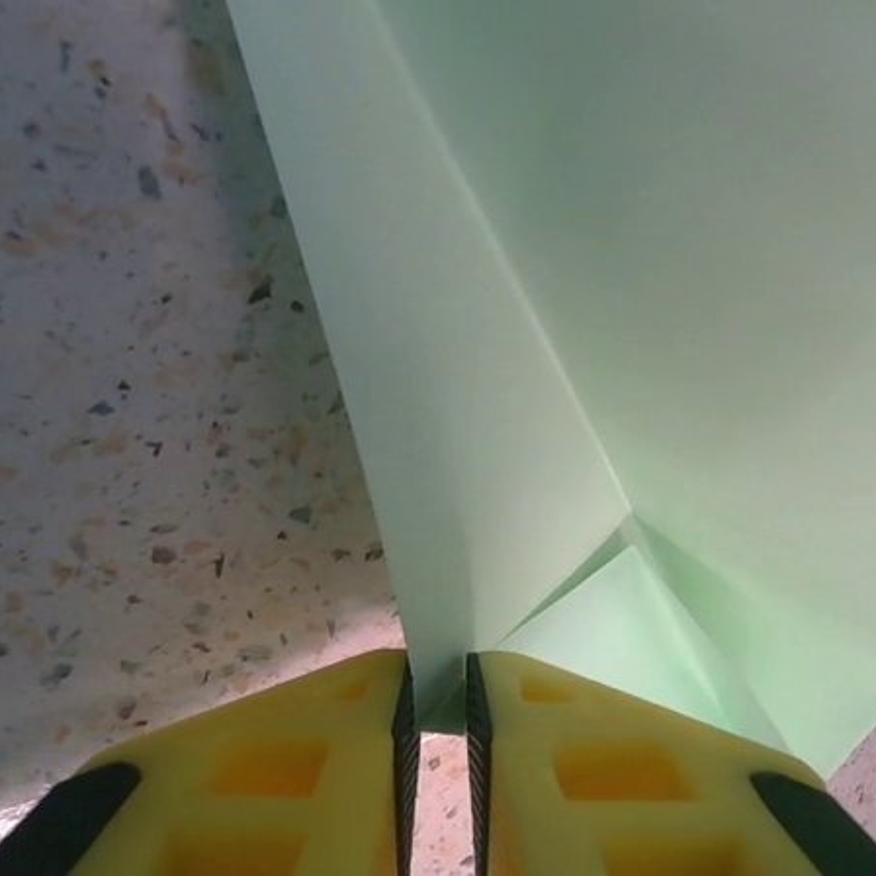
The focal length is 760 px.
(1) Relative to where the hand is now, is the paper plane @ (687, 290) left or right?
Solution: right
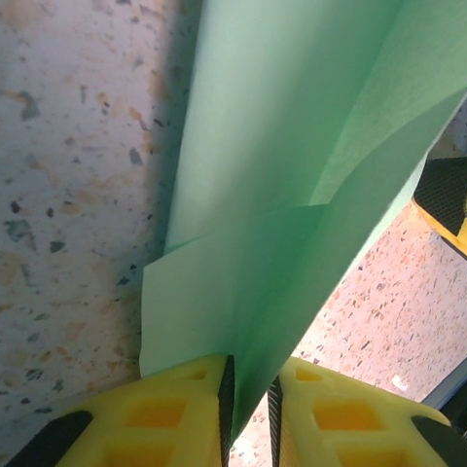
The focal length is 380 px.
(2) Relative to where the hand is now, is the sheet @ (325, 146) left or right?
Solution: right
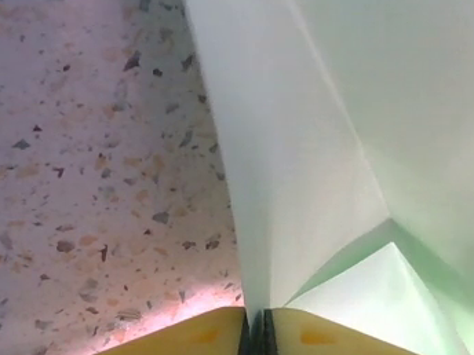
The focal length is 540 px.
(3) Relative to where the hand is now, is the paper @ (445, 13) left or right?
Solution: right
